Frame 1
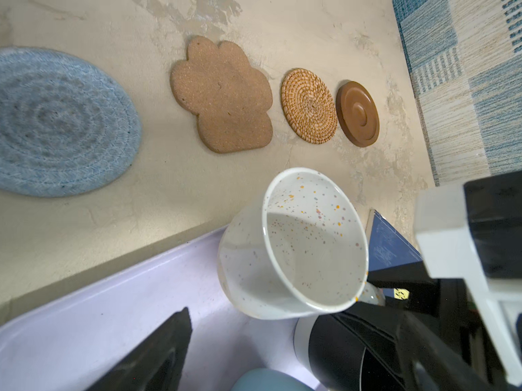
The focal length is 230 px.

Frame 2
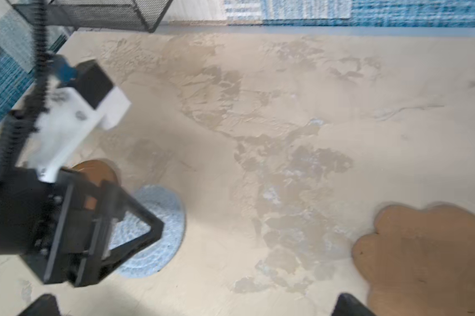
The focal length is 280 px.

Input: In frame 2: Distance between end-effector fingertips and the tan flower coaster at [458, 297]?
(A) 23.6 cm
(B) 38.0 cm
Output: (A) 23.6 cm
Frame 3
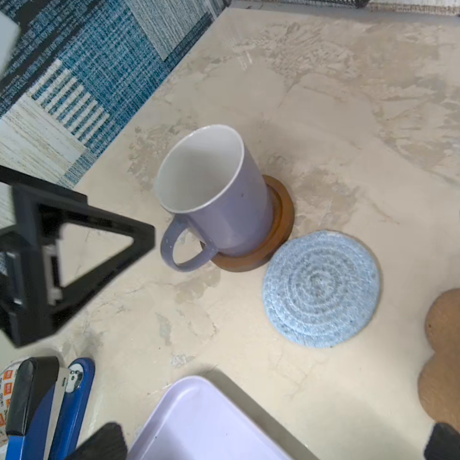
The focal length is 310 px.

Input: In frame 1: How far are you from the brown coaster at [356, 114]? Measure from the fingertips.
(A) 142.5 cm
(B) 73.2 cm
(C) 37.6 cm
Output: (C) 37.6 cm
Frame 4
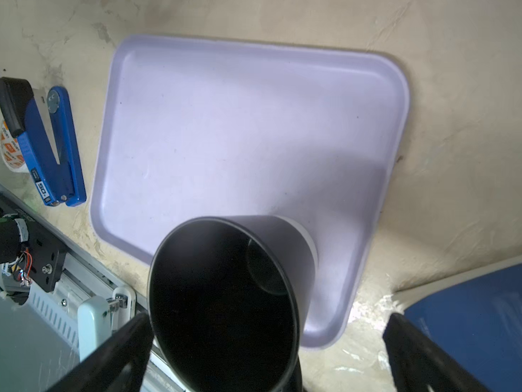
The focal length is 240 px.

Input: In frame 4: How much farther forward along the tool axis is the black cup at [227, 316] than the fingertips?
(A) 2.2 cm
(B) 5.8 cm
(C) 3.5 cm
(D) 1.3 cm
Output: (B) 5.8 cm
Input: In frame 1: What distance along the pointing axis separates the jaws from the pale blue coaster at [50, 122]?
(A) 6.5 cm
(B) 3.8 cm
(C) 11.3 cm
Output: (C) 11.3 cm
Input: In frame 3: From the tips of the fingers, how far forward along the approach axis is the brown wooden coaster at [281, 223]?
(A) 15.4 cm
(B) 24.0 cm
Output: (B) 24.0 cm
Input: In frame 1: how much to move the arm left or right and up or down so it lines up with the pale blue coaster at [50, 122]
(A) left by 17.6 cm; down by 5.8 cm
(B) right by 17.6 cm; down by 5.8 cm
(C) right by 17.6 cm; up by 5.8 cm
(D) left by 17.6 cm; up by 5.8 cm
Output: (D) left by 17.6 cm; up by 5.8 cm
